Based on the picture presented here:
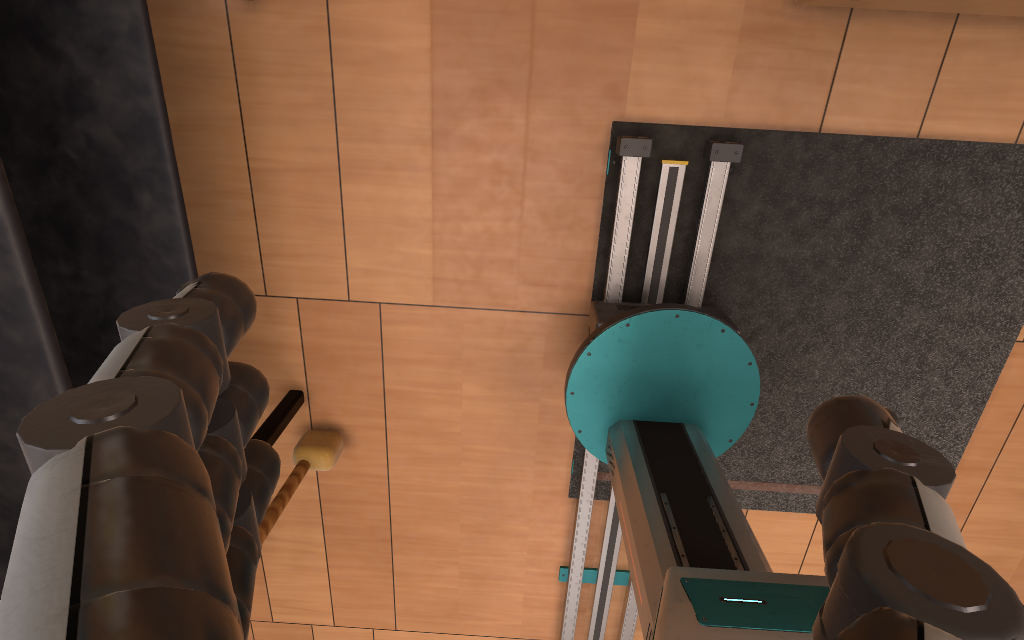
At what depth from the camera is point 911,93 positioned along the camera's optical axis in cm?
117.8

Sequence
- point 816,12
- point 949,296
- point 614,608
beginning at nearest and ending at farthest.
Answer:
point 816,12 → point 949,296 → point 614,608

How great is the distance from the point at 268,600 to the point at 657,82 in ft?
6.627

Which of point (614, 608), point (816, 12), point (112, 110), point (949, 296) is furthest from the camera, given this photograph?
point (614, 608)

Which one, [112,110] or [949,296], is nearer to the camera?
[112,110]

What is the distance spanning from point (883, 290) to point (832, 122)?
0.446 metres

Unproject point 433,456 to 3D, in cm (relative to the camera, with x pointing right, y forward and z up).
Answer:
(-23.4, 160.6, -40.7)

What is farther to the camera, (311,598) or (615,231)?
(311,598)

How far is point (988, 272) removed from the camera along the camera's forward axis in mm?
1317

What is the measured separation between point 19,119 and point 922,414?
208.1 centimetres

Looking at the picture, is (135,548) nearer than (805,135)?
Yes

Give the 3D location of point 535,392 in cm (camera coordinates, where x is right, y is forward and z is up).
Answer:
(6.6, 150.7, -20.3)

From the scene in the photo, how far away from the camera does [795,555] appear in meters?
1.710

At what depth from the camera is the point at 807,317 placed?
4.524ft

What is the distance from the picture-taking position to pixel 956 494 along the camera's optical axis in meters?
1.596

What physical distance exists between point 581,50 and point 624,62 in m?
0.098

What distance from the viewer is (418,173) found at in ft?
4.204

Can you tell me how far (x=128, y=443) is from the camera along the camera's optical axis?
2.48 inches

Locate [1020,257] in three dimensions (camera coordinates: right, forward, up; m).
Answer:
(1.228, 1.300, 0.151)

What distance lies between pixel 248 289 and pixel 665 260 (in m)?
1.279

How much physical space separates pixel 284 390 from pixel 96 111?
876 millimetres

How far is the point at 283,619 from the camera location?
190.7 cm

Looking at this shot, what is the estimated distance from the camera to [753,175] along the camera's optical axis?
1.246 metres
